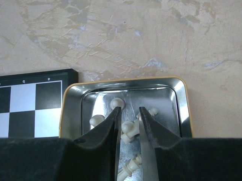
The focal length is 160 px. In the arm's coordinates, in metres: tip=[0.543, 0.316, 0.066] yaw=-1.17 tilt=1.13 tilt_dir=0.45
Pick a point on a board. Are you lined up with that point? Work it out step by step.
Board: pixel (13, 109)
Going straight down, the gripper lands at: (133, 114)
Offset right in the picture ≈ -0.140 m
Offset up in the picture ≈ 0.005 m
Picture right, in the arm's axes = (cos(yaw), sin(yaw)) = (cos(-1.17), sin(-1.17)) = (0.390, -0.921)
Picture up, in the arm's axes = (-sin(yaw), cos(yaw)) = (0.921, 0.390)
Move = offset right · picture right + offset up · picture up = -0.140 · (0.390, -0.921) + 0.005 · (0.921, 0.390) = (-0.050, 0.131) m
Target = tip + move = (0.543, 0.316) + (-0.050, 0.131) = (0.493, 0.447) m
Distance to move = √((-0.050)² + 0.131²) = 0.140 m
Lined up (within 0.02 m)? 0.140 ≥ 0.02, so no
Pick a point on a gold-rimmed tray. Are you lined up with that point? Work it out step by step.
Gold-rimmed tray: pixel (67, 99)
Going straight down, the gripper lands at: (133, 114)
Offset right in the picture ≈ -0.059 m
Offset up in the picture ≈ 0.011 m
Picture right, in the arm's axes = (cos(yaw), sin(yaw)) = (cos(-1.17), sin(-1.17)) = (0.390, -0.921)
Picture up, in the arm's axes = (-sin(yaw), cos(yaw)) = (0.921, 0.390)
Move = offset right · picture right + offset up · picture up = -0.059 · (0.390, -0.921) + 0.011 · (0.921, 0.390) = (-0.013, 0.059) m
Target = tip + move = (0.543, 0.316) + (-0.013, 0.059) = (0.530, 0.375) m
Distance to move = √((-0.013)² + 0.059²) = 0.060 m
Lined up (within 0.02 m)? 0.060 ≥ 0.02, so no
